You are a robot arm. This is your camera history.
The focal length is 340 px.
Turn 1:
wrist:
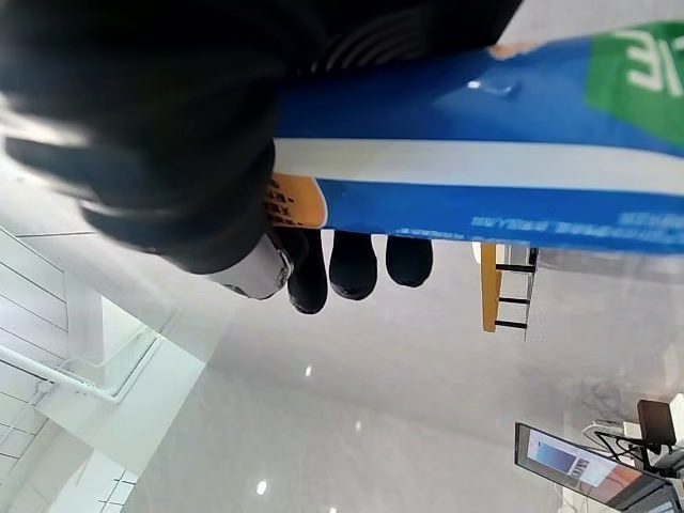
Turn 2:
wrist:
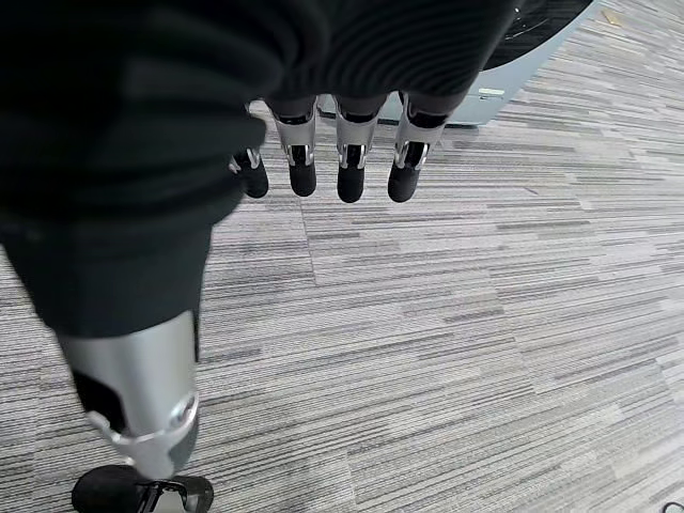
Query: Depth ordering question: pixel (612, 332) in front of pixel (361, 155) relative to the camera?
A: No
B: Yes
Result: A
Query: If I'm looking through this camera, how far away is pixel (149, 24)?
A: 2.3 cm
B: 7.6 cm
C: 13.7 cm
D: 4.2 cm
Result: D
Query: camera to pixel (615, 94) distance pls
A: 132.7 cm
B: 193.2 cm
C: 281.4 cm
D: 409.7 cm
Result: A
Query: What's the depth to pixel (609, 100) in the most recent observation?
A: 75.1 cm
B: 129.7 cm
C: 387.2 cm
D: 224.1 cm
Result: B
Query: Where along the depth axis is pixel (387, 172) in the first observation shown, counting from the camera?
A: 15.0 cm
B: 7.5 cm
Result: B
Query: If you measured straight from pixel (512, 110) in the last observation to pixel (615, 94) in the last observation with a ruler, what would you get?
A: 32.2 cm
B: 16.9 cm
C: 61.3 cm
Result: C
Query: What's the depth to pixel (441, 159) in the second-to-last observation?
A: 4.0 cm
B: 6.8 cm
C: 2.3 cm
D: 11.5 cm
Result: B
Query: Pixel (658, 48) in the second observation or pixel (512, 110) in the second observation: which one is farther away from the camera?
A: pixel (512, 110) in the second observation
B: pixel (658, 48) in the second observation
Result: B
